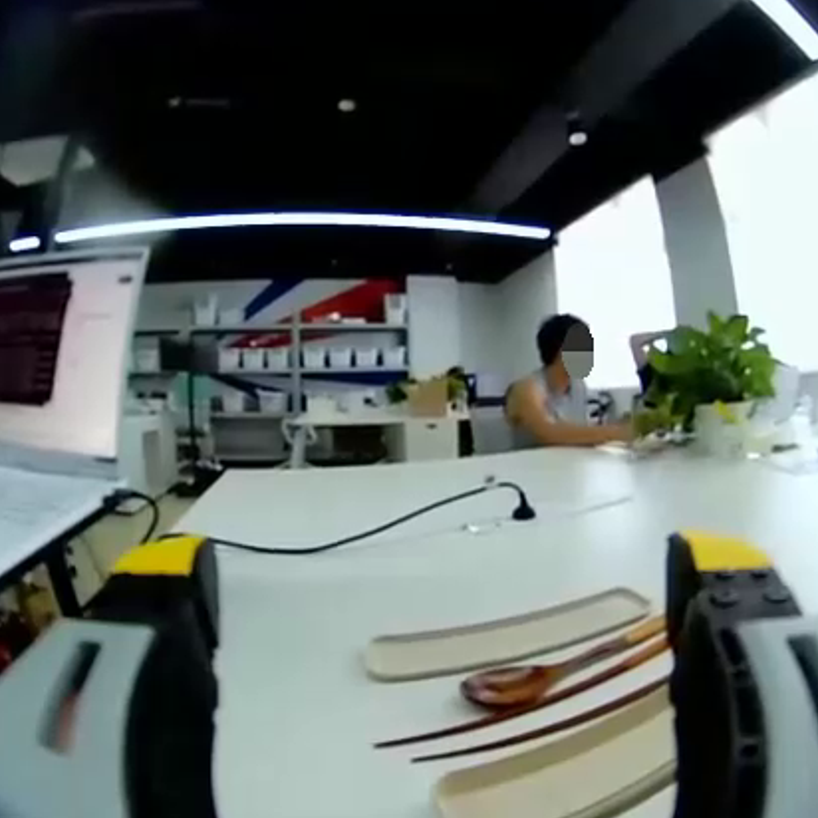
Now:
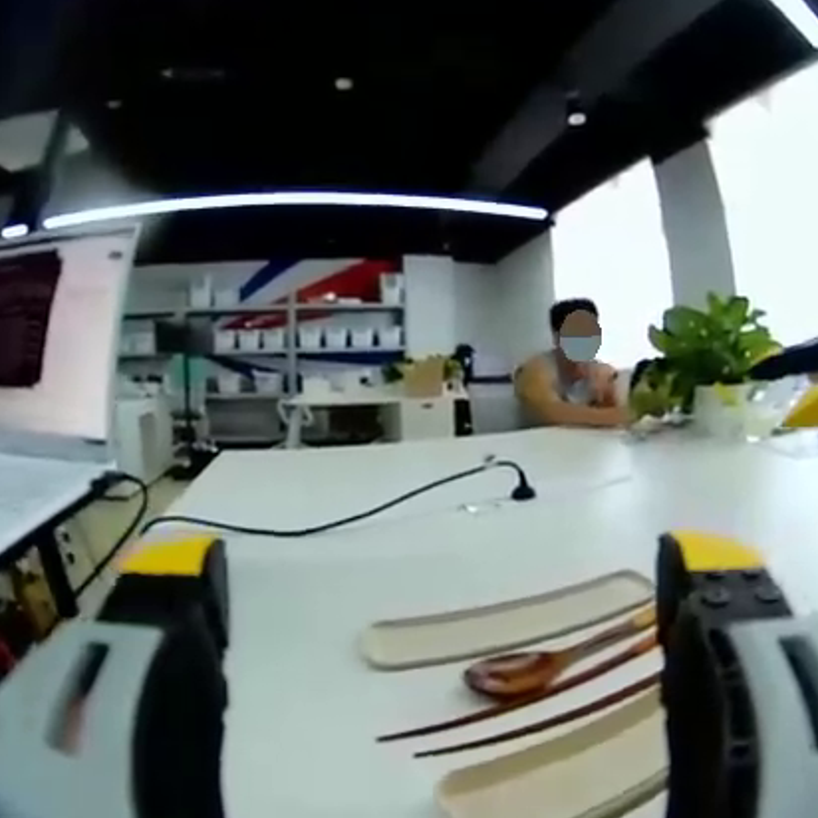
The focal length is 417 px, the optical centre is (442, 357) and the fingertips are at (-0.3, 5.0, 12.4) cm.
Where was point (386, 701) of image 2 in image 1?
[384, 711]
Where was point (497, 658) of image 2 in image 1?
[493, 671]
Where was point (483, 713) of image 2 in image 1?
[478, 722]
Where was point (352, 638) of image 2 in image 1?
[352, 652]
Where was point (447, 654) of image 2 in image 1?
[445, 667]
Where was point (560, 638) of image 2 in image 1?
[555, 653]
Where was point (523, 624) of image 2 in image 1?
[519, 639]
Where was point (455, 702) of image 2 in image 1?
[451, 712]
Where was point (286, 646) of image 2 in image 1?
[288, 658]
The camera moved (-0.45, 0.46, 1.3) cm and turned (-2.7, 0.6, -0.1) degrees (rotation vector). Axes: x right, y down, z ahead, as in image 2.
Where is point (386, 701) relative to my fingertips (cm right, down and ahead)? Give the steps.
Same point in image 1: (384, 711)
Lens distortion: too large to triangulate
Estimated depth ~ 18.4 cm
Right of the camera ~ -3.4 cm
Down from the camera ~ 20.7 cm
Offset = (right, down, depth) - fingertips = (-3.4, 20.7, 18.4) - (-0.3, 5.0, 12.4) = (-3.1, 15.7, 6.0) cm
Would closing now pinch that exact spot? no
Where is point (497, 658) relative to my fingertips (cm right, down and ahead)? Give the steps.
Same point in image 1: (493, 671)
Lens distortion: too large to triangulate
Estimated depth ~ 21.3 cm
Right of the camera ~ 3.5 cm
Down from the camera ~ 19.2 cm
Offset = (right, down, depth) - fingertips = (3.5, 19.2, 21.3) - (-0.3, 5.0, 12.4) = (3.8, 14.2, 8.9) cm
Would closing now pinch that exact spot? no
